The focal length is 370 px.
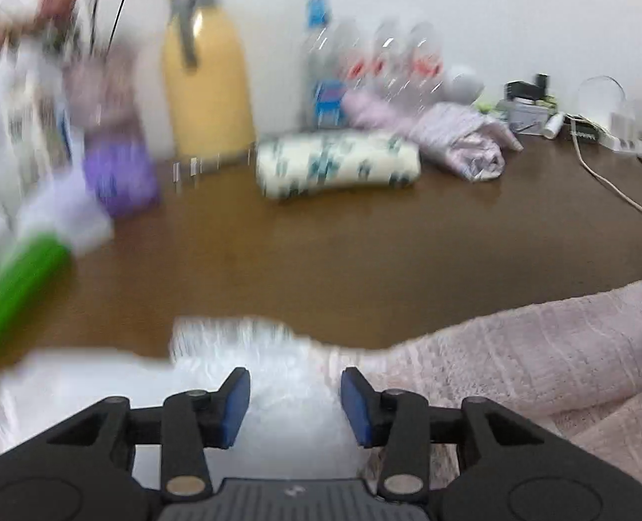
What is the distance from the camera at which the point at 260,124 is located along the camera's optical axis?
2.236ft

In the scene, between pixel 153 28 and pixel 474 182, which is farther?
pixel 153 28

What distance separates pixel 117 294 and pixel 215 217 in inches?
5.43

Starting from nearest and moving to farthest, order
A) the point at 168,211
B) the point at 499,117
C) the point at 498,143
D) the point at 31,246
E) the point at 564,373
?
the point at 564,373 → the point at 31,246 → the point at 168,211 → the point at 498,143 → the point at 499,117

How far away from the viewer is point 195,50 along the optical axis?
0.471m

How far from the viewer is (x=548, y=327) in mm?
180

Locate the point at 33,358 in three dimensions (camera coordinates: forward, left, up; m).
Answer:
(0.201, 0.204, -0.066)

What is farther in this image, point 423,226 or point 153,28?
point 153,28

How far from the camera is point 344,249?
0.296m

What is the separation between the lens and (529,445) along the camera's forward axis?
0.064 m

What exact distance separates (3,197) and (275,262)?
429mm

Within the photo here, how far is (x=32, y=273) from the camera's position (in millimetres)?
264

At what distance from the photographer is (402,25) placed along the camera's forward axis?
1.975ft

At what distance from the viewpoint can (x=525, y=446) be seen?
0.064 metres

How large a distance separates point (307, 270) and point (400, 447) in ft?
0.664

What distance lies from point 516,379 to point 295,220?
0.796ft

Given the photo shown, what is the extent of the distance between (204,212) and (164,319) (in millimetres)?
174

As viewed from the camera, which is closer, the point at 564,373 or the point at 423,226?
the point at 564,373

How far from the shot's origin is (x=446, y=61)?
649 millimetres

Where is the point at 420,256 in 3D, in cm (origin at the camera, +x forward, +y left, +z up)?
(28.0, -7.6, 0.4)

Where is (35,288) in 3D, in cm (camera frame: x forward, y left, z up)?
(26.6, 25.8, -2.0)

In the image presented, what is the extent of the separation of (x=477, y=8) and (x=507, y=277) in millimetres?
664

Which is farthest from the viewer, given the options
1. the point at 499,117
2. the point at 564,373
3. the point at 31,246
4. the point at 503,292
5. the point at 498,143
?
the point at 499,117
